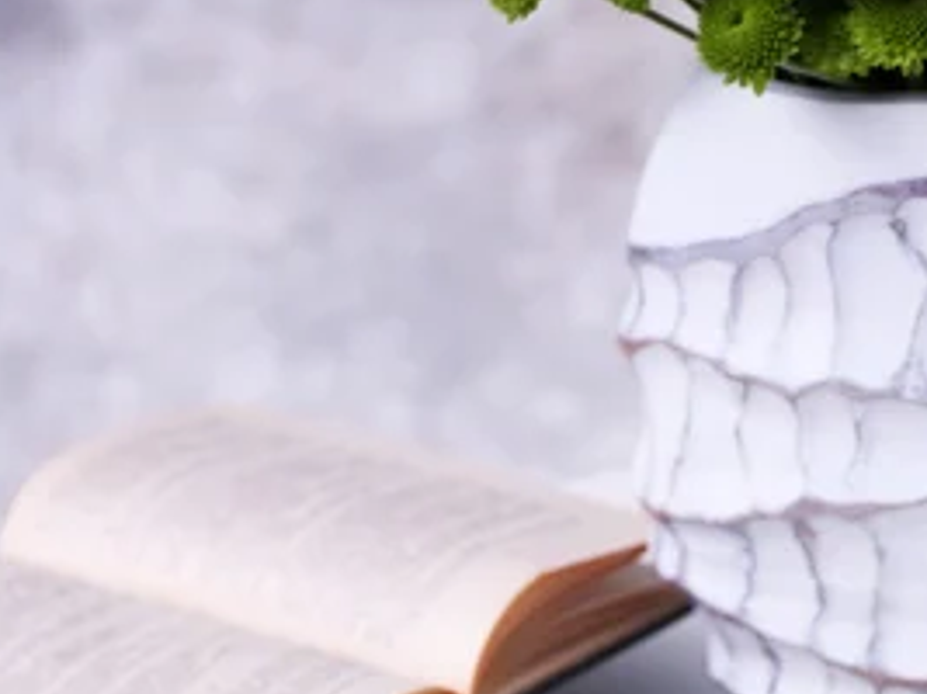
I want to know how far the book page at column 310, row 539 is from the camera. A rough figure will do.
approx. 1186 mm
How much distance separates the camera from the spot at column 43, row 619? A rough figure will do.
approx. 1144 mm
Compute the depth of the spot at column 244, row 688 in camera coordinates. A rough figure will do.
approx. 1086 mm
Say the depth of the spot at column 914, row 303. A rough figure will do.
approx. 1019 mm
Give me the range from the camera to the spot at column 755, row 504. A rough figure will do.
approx. 1064 mm
